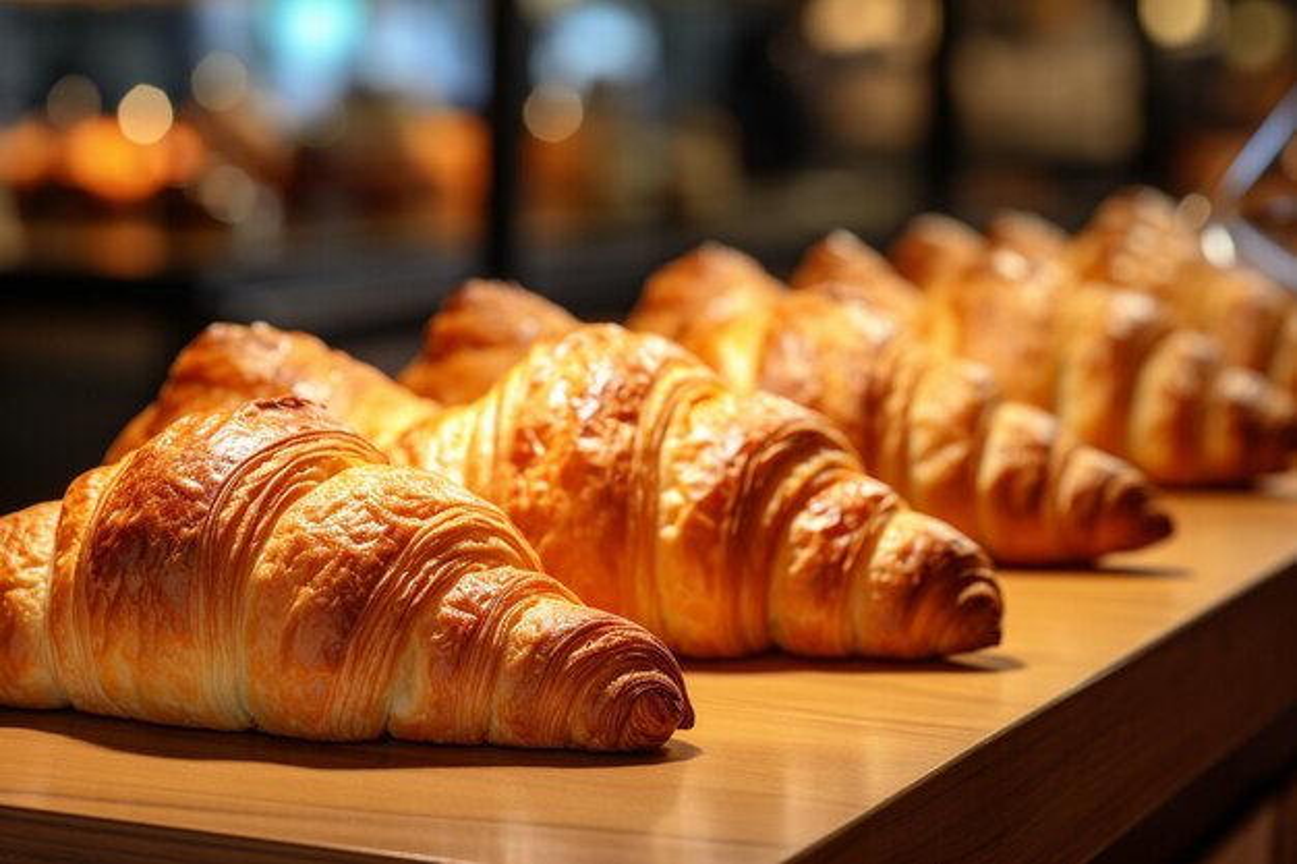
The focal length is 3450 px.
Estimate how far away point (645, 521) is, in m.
0.598
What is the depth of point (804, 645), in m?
0.604
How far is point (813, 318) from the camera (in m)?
0.706
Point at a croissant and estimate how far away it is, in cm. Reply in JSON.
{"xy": [701, 506], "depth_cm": 59.6}
